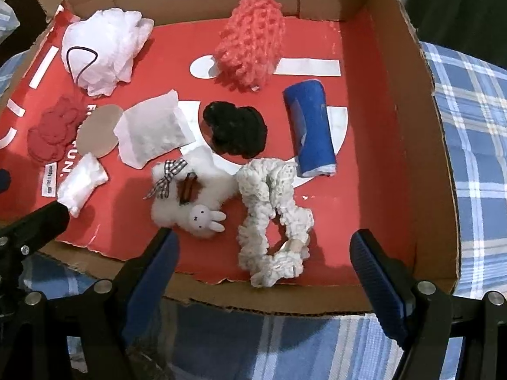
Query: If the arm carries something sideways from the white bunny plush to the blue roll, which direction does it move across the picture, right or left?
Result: right
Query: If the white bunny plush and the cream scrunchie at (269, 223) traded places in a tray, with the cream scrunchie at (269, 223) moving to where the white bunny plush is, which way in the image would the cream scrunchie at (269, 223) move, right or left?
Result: left
